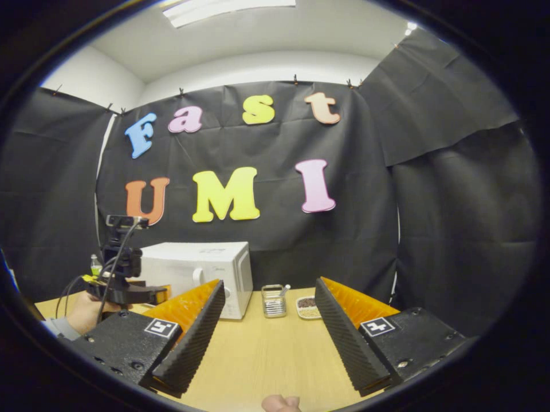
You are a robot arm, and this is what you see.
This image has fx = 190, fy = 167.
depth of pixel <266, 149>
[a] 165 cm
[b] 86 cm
b
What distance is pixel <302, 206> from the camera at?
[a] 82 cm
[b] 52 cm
a
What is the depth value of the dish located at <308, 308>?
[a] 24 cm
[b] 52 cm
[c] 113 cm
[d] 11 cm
b
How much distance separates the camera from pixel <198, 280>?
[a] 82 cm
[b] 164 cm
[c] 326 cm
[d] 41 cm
d
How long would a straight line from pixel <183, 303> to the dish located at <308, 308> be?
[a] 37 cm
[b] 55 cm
b
